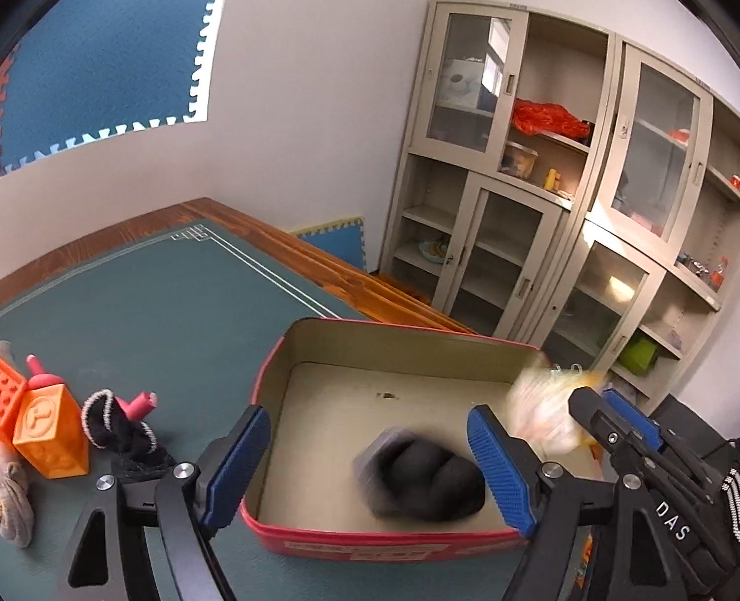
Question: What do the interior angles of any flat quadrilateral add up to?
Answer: They add up to 360 degrees.

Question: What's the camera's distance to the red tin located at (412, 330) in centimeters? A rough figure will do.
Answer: 27

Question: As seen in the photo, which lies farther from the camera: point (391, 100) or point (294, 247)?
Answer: point (391, 100)

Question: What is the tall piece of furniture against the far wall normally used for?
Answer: It is a cabinet used for storing things on shelves.

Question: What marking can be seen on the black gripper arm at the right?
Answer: The letters DAS are printed on it in white.

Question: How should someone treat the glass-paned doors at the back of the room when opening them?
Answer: Pull gently by the handle

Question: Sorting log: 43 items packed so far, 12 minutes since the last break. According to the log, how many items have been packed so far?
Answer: 43 items

